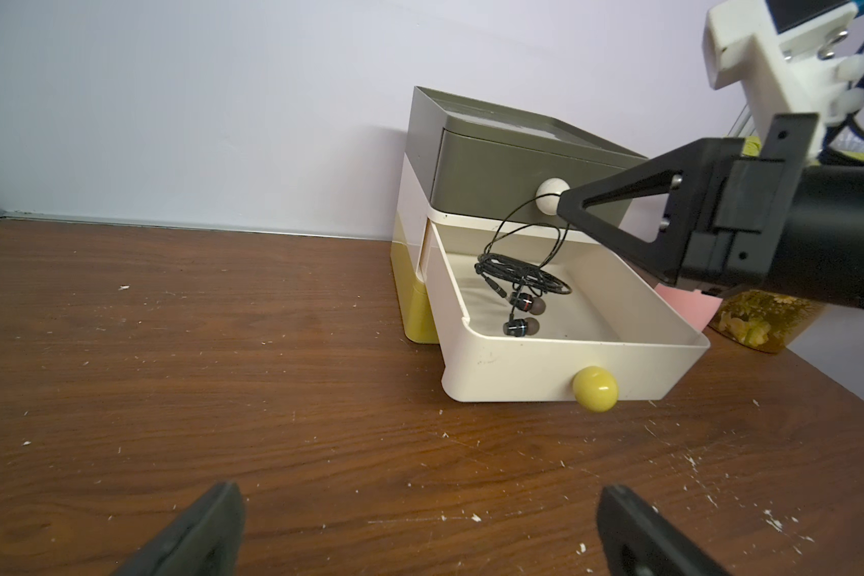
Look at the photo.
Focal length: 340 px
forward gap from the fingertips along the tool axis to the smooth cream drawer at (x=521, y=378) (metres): 0.125
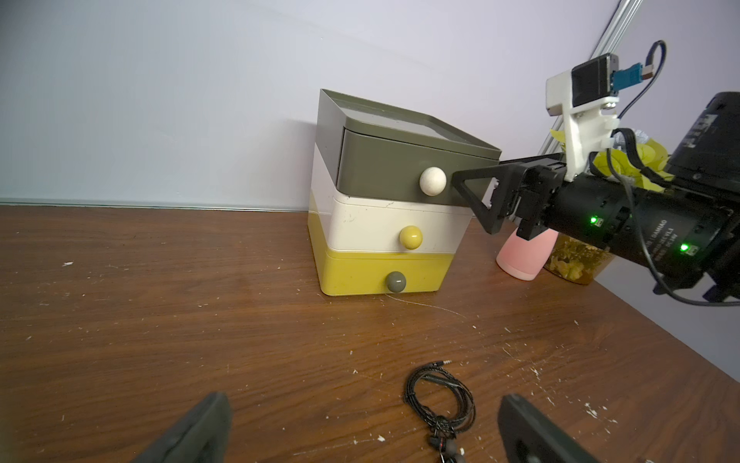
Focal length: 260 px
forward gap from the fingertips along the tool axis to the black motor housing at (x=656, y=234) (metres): 0.122
